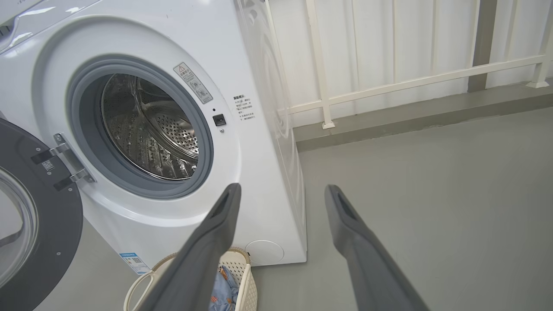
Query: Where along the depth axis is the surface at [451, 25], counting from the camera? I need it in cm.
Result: ~97.5 cm.
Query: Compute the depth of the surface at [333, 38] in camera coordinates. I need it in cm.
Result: ~103.7 cm.
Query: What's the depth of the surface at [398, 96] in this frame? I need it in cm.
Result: ~119.6 cm.
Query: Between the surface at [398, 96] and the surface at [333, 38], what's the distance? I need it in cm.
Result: ~50.2 cm.
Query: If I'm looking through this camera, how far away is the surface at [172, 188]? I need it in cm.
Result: ~53.5 cm.
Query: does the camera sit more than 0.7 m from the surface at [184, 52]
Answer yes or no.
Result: No.
